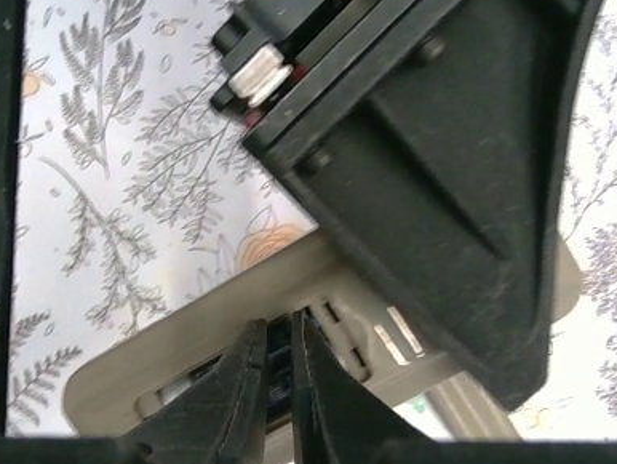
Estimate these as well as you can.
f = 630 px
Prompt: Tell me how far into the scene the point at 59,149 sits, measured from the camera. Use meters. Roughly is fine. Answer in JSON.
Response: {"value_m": 0.27}

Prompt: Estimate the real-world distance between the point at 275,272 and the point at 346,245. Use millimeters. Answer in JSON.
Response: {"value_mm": 30}

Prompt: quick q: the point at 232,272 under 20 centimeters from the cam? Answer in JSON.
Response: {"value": false}

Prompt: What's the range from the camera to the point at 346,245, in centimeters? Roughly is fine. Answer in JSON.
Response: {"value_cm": 13}

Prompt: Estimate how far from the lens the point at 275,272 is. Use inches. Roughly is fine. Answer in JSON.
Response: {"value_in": 6}

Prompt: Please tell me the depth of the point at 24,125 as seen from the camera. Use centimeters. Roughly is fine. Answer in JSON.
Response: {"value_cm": 27}

